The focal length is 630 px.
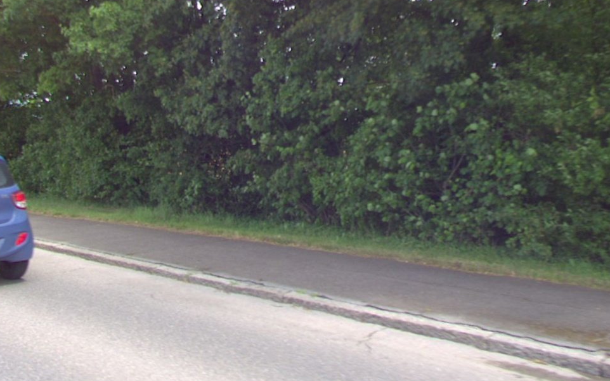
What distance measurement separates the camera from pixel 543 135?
334 inches

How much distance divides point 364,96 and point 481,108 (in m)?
1.80

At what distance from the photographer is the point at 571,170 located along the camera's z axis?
7881 mm

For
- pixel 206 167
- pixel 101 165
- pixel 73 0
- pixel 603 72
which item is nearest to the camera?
pixel 603 72

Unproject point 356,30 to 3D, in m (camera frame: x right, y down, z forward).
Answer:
(0.65, -1.98, 7.95)

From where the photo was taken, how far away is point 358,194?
9.88 meters

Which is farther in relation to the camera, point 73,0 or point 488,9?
point 73,0

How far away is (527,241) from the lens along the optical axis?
33.3 feet

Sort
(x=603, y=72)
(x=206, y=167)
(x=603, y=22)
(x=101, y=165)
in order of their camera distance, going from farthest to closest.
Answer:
1. (x=101, y=165)
2. (x=206, y=167)
3. (x=603, y=72)
4. (x=603, y=22)

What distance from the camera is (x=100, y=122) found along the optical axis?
15.0m

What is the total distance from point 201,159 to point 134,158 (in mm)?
2472

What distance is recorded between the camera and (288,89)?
10.2 metres

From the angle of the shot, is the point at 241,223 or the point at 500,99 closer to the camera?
the point at 500,99

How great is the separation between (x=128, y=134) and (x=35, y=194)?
1053cm

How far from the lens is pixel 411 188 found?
941 centimetres

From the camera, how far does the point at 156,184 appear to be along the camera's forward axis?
14.3m

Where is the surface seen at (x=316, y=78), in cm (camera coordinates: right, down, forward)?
(18, -182, 1044)

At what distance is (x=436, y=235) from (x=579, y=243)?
9.09ft

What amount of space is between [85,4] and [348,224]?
7406 mm

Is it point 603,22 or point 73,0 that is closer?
point 603,22

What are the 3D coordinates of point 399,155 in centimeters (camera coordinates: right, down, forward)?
(138, -50, 938)

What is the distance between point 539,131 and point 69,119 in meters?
11.9

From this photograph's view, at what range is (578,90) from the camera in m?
8.44
